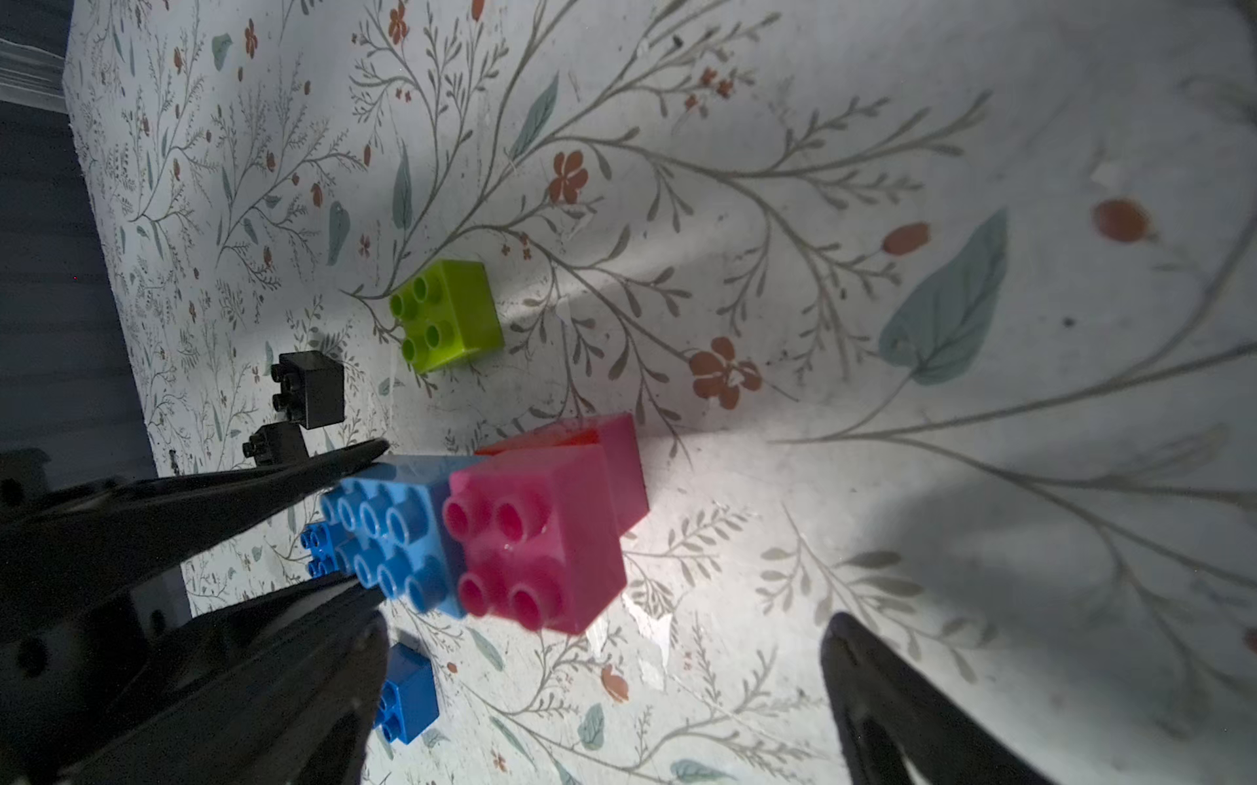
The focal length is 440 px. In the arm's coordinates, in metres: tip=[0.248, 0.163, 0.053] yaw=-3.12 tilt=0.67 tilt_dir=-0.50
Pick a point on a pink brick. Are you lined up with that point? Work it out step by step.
Pink brick: pixel (530, 511)
Going straight down, the gripper lands at: (699, 544)
Error right in the picture ≈ -0.013 m
Error up in the picture ≈ 0.027 m
Picture right, in the arm's axes = (cos(yaw), sin(yaw)) = (cos(-3.12), sin(-3.12)) = (-1.000, -0.022)
Picture up, in the arm's axes = (-sin(yaw), cos(yaw)) = (0.022, -1.000)
Move = error right · picture right + error up · picture up = -0.013 · (-1.000, -0.022) + 0.027 · (0.022, -1.000) = (0.014, -0.027) m
Goal = tip + move = (0.248, 0.163) + (0.014, -0.027) = (0.262, 0.136) m
Distance to move = √(0.014² + (-0.027)²) = 0.030 m
Lined up (within 0.02 m)? 0.030 ≥ 0.02, so no
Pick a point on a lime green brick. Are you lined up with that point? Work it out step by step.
Lime green brick: pixel (442, 303)
Going straight down, the gripper lands at: (699, 544)
Error right in the picture ≈ -0.090 m
Error up in the picture ≈ 0.067 m
Picture right, in the arm's axes = (cos(yaw), sin(yaw)) = (cos(-3.12), sin(-3.12)) = (-1.000, -0.022)
Picture up, in the arm's axes = (-sin(yaw), cos(yaw)) = (0.022, -1.000)
Move = error right · picture right + error up · picture up = -0.090 · (-1.000, -0.022) + 0.067 · (0.022, -1.000) = (0.091, -0.065) m
Goal = tip + move = (0.248, 0.163) + (0.091, -0.065) = (0.339, 0.098) m
Distance to move = √(0.091² + (-0.065)²) = 0.112 m
Lined up (within 0.02 m)? 0.112 ≥ 0.02, so no
